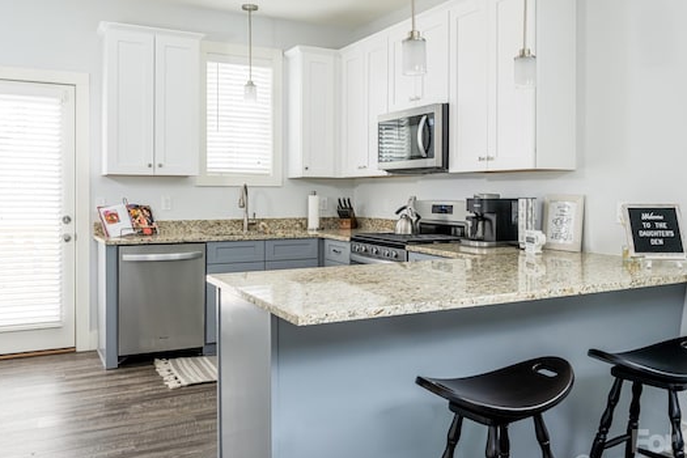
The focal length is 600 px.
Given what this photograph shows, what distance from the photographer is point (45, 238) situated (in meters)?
4.45

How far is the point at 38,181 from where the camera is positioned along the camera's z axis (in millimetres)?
4407

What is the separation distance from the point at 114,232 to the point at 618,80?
3.39 m

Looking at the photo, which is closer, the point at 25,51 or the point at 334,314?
the point at 334,314

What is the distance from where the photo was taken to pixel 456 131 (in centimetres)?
376

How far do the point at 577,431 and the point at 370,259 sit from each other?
1844 mm

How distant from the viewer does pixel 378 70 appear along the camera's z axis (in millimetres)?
4537

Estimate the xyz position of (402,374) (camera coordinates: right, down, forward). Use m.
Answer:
(0.20, 0.50, 2.06)

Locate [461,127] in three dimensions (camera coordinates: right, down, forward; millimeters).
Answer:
(726, -625, 3715)

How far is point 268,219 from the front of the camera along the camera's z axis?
17.2 feet

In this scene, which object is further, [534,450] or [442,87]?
[442,87]

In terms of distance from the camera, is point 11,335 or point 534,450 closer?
point 534,450

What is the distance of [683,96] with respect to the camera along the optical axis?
2.81 m

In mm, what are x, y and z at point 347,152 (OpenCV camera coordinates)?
(33, -637, 5021)

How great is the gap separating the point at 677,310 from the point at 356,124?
110 inches

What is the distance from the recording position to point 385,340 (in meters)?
2.02

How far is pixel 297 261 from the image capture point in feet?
15.6

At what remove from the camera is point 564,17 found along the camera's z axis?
3274mm

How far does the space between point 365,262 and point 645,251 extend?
6.18 ft

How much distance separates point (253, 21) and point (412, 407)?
13.0 ft

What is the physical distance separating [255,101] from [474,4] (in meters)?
1.92

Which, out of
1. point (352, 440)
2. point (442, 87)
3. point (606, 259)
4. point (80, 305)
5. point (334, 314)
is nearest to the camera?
point (334, 314)

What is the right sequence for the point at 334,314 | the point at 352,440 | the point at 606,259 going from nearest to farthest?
the point at 334,314
the point at 352,440
the point at 606,259
